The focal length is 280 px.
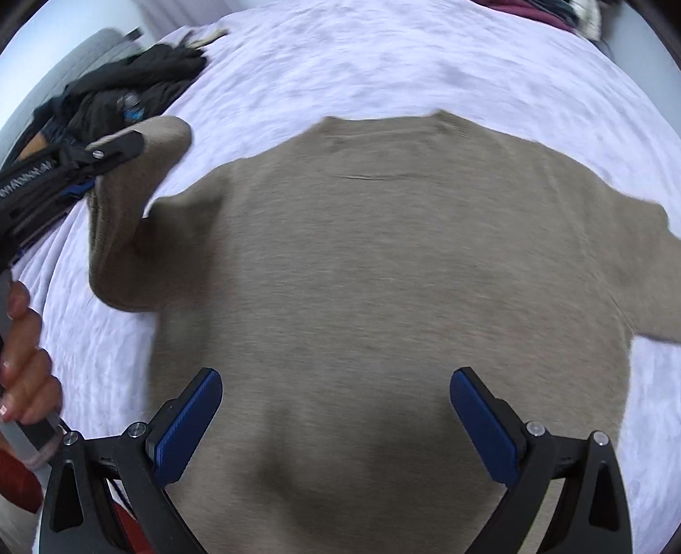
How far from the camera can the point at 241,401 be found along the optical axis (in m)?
0.181

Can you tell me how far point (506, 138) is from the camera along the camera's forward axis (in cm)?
21.5

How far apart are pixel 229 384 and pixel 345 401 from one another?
0.302 ft

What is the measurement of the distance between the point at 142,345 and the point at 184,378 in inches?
3.50

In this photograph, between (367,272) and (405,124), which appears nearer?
(367,272)

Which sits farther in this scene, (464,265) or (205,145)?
(205,145)

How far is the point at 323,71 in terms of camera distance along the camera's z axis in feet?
1.081

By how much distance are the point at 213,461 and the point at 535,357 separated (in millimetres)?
252

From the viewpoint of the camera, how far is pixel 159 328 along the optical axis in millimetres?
224

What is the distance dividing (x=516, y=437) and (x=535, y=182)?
228 mm

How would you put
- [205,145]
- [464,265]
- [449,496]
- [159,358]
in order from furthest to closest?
[205,145] > [159,358] > [464,265] > [449,496]

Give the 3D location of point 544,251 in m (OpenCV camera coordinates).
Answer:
(0.159, -0.022, 0.171)

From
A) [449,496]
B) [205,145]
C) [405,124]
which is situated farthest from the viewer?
[205,145]

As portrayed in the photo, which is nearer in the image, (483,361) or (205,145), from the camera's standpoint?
(483,361)

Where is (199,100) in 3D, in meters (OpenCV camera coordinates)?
(-0.268, -0.347, 0.400)

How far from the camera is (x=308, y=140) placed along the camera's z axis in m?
0.262

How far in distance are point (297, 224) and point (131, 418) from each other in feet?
0.888

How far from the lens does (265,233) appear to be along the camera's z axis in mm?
234

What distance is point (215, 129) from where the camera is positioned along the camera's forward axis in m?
0.336

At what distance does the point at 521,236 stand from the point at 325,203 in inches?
6.49

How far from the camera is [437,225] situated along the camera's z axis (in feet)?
0.656

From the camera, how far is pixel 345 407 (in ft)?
0.536

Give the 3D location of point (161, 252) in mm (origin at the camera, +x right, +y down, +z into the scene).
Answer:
(-193, -29, 252)
